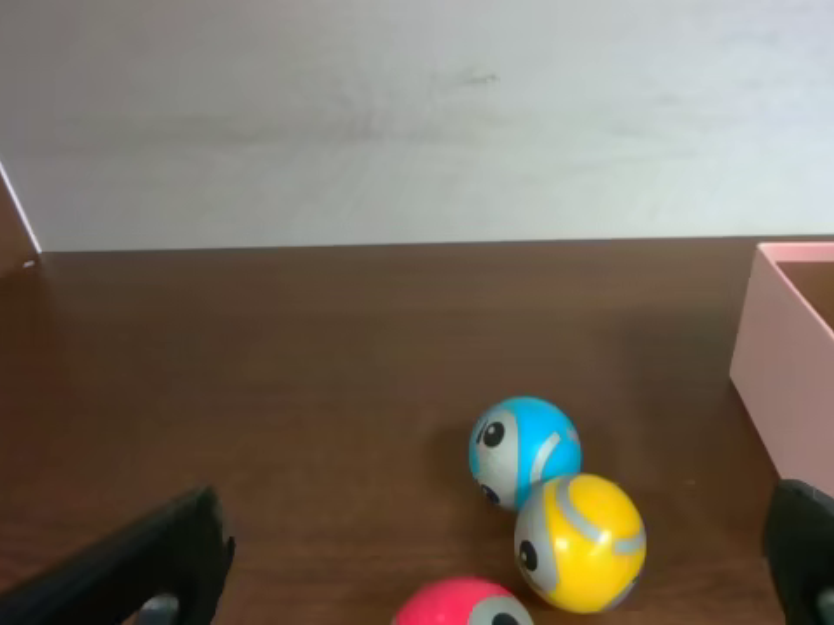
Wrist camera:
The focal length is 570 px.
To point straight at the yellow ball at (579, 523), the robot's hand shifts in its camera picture down.
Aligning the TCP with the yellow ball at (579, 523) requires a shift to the right.
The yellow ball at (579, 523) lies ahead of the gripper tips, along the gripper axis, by 3.9 inches.
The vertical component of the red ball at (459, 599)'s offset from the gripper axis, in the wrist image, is 4.3 inches down.
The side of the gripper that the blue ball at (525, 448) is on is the right.
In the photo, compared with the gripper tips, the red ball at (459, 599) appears lower.
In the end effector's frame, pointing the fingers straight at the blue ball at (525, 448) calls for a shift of 0.5 inches right and 4.3 inches down.
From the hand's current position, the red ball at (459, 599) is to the left.
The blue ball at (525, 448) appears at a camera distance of 10.9 inches.
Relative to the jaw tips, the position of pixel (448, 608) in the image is lower.
